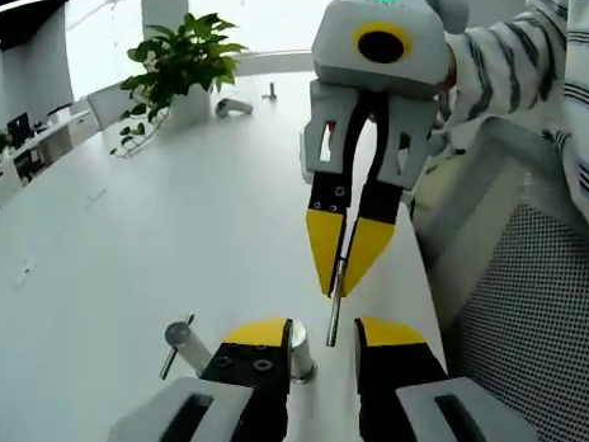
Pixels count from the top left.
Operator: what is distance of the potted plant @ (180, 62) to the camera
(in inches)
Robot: about 25.4 inches
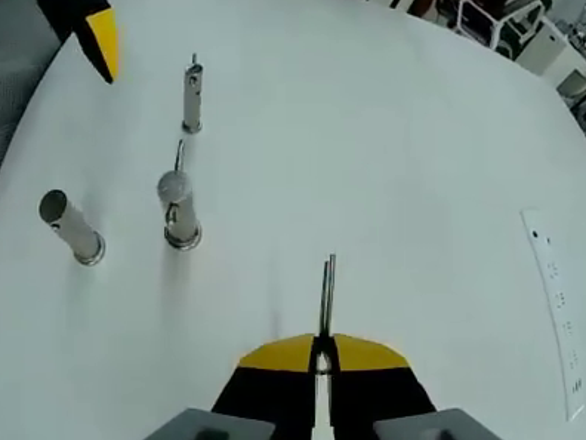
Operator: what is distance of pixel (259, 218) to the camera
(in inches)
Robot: about 9.1 inches
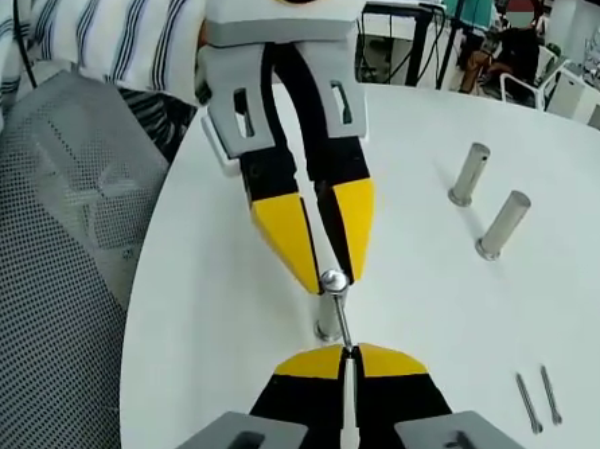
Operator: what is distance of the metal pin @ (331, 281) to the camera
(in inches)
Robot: about 5.0 inches
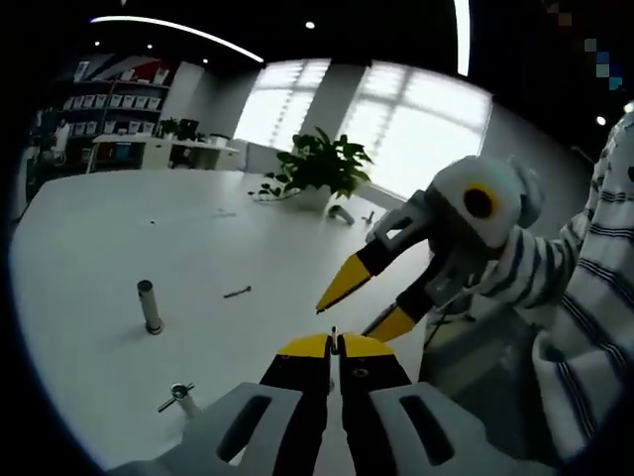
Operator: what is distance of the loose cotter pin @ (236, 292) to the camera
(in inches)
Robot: about 11.6 inches
